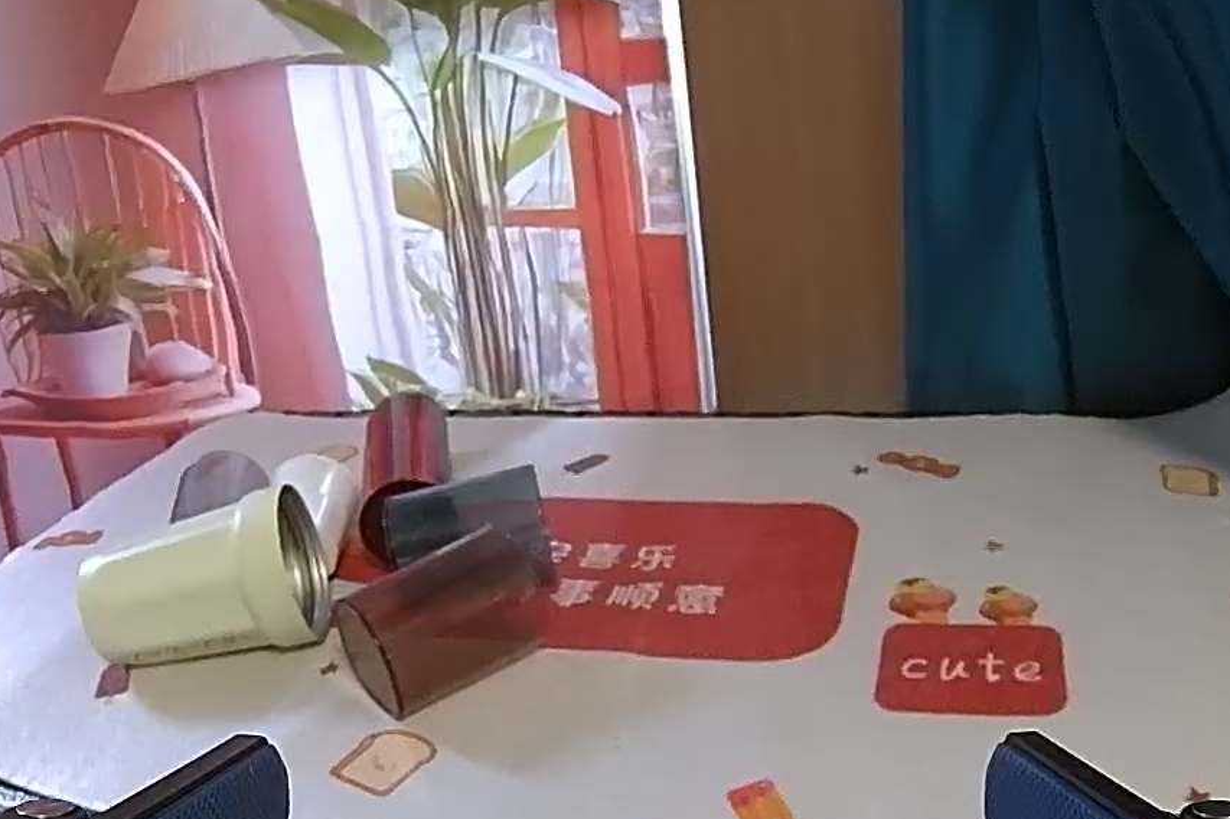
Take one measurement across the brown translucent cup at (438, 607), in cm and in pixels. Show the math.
Actual size ~ 6.9 cm
Edge pixels: (414, 560), (476, 681)
Size in pixels = sqrt((476 - 414)**2 + (681 - 560)**2) = 136 px
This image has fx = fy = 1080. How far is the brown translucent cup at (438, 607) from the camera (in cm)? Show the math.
Depth = focal length * actual size / size in pixels = 1080 * 6.9 / 136 = 54.8 cm
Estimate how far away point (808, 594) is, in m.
0.594
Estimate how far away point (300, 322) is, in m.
1.107
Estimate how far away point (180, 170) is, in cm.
103.8
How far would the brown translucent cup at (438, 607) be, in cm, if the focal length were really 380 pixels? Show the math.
Depth = focal length * actual size / size in pixels = 380 * 6.9 / 136 = 19.3 cm
